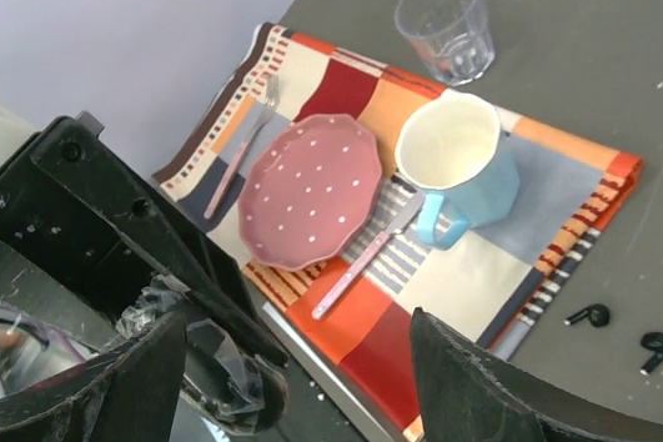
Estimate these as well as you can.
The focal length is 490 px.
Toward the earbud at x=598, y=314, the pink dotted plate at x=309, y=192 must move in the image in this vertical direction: down.
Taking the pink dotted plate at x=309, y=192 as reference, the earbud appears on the right side in the photo.
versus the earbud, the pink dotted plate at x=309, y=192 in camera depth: farther
